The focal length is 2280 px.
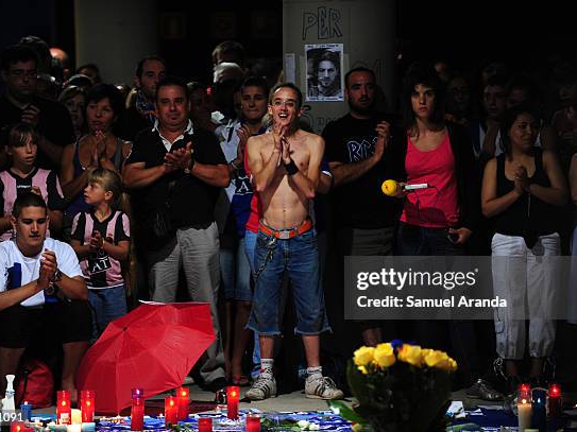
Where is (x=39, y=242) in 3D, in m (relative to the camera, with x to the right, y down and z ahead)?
(-1.54, 0.17, 14.19)

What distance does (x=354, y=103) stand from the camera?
50.0 feet

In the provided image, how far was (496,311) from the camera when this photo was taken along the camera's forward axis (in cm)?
1478

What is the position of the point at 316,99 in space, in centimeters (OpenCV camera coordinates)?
(20, -83, 1615)

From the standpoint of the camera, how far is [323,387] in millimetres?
14661

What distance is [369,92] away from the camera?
15.2m

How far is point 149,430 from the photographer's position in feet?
42.6

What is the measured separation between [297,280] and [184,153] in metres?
1.10

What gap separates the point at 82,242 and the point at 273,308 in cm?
133

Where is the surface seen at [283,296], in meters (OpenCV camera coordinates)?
(-0.04, 0.54, 15.35)

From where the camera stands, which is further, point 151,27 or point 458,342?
point 151,27

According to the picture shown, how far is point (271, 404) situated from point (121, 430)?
1708 millimetres

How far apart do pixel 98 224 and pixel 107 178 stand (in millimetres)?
314

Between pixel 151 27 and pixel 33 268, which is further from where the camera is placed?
pixel 151 27

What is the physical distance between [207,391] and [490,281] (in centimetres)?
200

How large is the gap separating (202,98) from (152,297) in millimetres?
1940

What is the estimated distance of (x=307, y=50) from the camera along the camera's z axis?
16.1 metres

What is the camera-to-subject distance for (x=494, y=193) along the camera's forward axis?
14856 mm

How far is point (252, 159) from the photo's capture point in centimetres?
1475

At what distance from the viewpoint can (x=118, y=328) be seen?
45.6 ft
